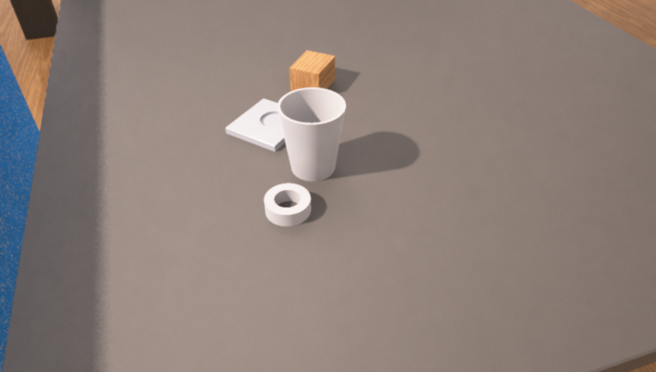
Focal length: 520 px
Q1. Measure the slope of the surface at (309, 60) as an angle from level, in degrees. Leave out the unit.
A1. 0

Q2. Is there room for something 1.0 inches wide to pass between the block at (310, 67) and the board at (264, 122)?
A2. Yep.

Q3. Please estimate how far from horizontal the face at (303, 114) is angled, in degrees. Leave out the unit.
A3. 82

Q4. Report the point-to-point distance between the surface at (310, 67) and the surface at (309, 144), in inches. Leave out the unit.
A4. 9.1

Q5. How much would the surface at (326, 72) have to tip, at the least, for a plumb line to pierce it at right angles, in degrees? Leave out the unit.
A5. 89

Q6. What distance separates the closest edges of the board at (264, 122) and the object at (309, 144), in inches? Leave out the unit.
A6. 1.3

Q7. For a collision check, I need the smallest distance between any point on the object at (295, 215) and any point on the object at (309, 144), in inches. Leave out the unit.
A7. 1.1

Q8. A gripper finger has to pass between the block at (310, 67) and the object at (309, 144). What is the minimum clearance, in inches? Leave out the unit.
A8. 5.4

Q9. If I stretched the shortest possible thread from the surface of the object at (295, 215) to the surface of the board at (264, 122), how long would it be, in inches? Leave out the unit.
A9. 3.6

